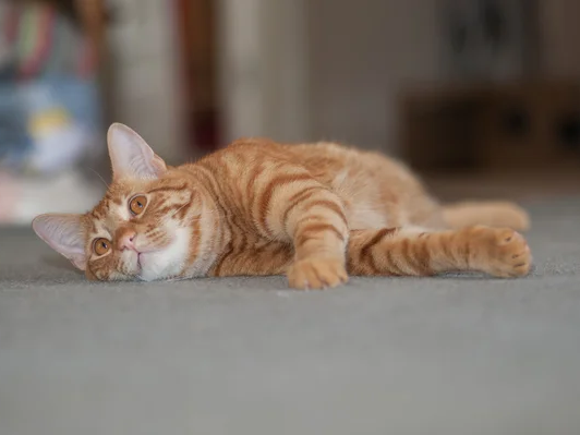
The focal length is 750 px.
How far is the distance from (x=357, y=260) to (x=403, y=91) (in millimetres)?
6109

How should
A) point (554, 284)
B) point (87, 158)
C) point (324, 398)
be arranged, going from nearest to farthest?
point (324, 398), point (554, 284), point (87, 158)

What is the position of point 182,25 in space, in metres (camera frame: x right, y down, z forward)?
(-0.97, -1.74, 6.76)

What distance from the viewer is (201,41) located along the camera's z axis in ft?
22.9

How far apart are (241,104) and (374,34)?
6.12ft

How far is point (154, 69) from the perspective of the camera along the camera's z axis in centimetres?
627

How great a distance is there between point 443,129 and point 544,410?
723 cm

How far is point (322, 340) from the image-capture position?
93cm

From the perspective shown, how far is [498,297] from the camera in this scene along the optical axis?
1.16 m

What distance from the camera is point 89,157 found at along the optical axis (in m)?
5.30

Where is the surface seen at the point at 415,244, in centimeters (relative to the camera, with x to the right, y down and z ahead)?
(25, 5, 149)

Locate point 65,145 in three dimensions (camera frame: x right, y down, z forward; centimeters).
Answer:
(-158, -51, 527)

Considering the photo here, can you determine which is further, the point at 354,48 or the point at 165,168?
the point at 354,48

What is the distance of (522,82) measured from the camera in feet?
22.7

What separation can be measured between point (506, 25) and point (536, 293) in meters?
6.90

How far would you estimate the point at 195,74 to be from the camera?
23.3 ft

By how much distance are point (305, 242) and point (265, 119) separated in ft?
17.9

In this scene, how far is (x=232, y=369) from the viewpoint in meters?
0.85

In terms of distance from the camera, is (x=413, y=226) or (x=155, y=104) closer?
(x=413, y=226)

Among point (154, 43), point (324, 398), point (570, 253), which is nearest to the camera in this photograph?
point (324, 398)

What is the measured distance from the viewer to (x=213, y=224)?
5.49ft

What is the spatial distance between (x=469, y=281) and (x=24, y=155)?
4376 millimetres

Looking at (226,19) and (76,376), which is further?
(226,19)
